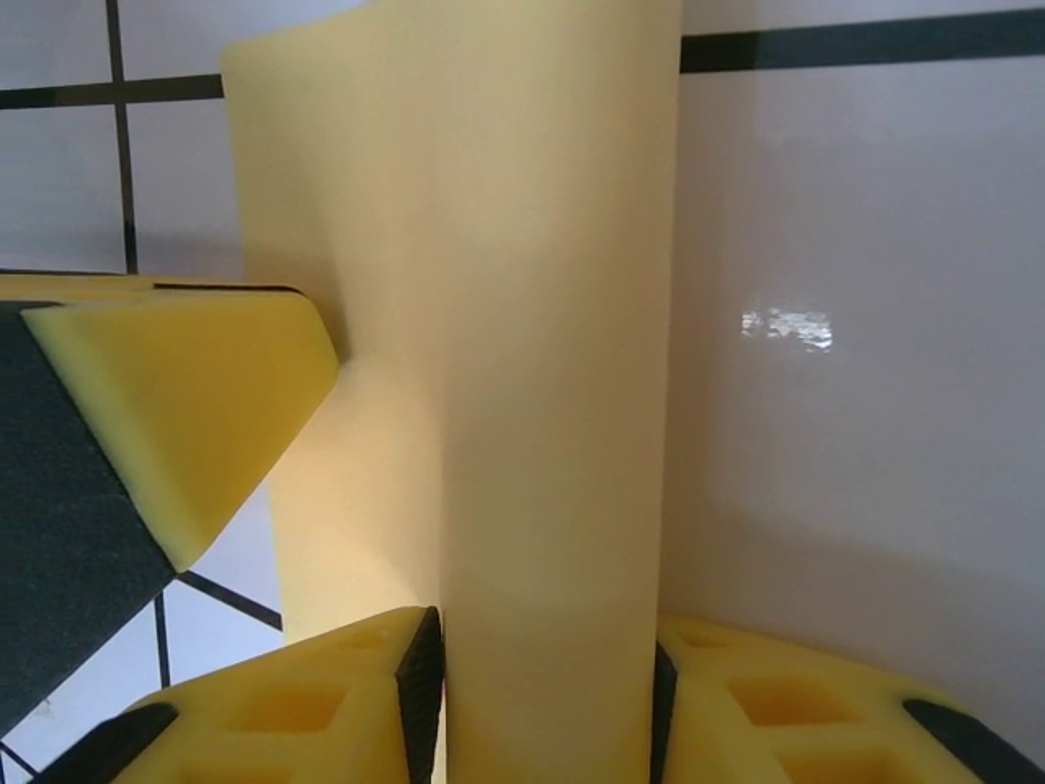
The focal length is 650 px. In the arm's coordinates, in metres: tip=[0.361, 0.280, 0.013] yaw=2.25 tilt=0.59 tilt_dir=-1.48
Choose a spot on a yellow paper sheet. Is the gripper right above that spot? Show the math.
Yellow paper sheet: pixel (454, 164)
Going straight down, the gripper lands at: (536, 637)
Error right in the picture ≈ 0.002 m
Error up in the picture ≈ 0.063 m
Picture right, in the arm's axes = (cos(yaw), sin(yaw)) = (cos(2.25), sin(2.25)) = (-0.628, 0.778)
Picture up, in the arm's axes = (-sin(yaw), cos(yaw)) = (-0.778, -0.628)
Move = error right × picture right + error up × picture up = 0.002 × (-0.628, 0.778) + 0.063 × (-0.778, -0.628) = (-0.050, -0.038) m
New position = tip + move = (0.361, 0.280) + (-0.050, -0.038) = (0.311, 0.242) m
Distance to move = √((-0.050)² + (-0.038)²) = 0.063 m
Lined up (within 0.02 m)? 0.063 ≥ 0.02, so no
